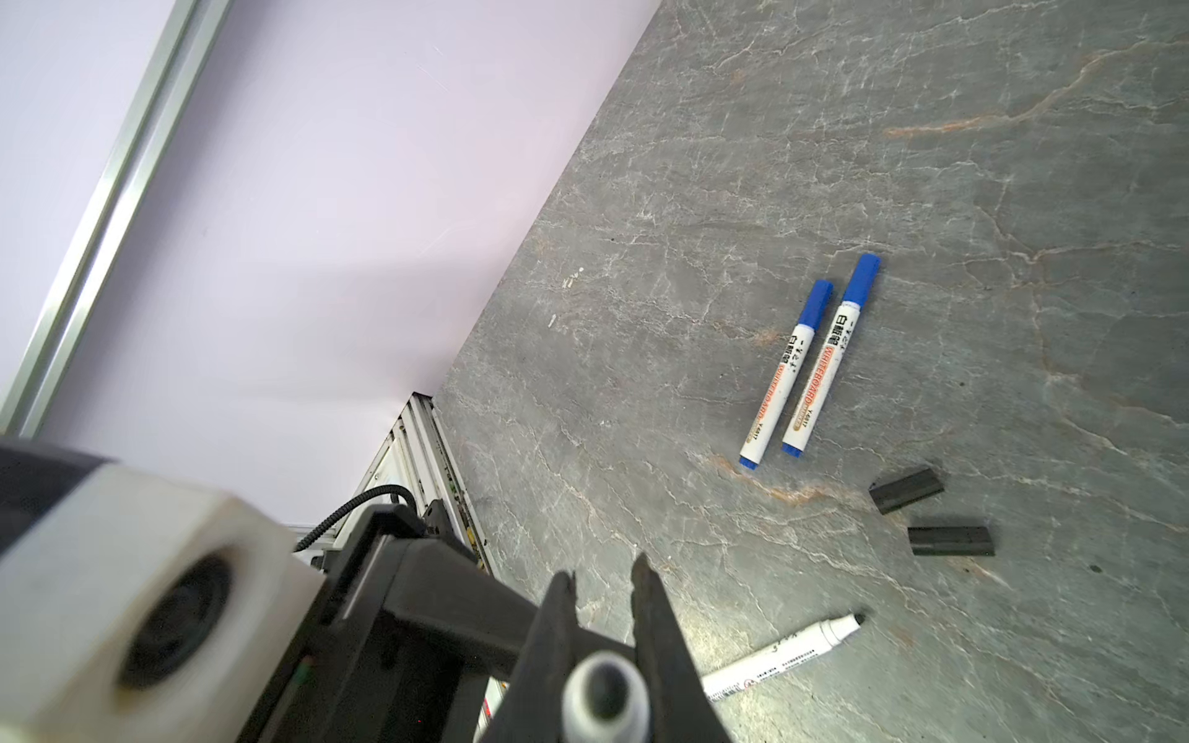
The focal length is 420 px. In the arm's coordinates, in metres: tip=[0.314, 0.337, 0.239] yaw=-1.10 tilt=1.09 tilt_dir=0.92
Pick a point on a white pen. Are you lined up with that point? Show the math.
White pen: pixel (762, 429)
Going straight down, the gripper lands at: (841, 580)
Offset right in the image ≈ -0.026 m
Offset up in the image ≈ 0.091 m
Image right, in the arm's axes = (cos(yaw), sin(yaw)) = (cos(-1.10), sin(-1.10)) = (0.454, -0.891)
Image up, in the arm's axes = (-sin(yaw), cos(yaw)) = (0.891, 0.454)
Move = offset right × image right + offset up × image up = -0.026 × (0.454, -0.891) + 0.091 × (0.891, 0.454) = (0.069, 0.064) m
New position = tip + move = (0.314, 0.337) + (0.069, 0.064) = (0.383, 0.401) m
Length of the move = √(0.069² + 0.064²) = 0.094 m
Lined up (within 0.02 m)? 0.094 ≥ 0.02, so no
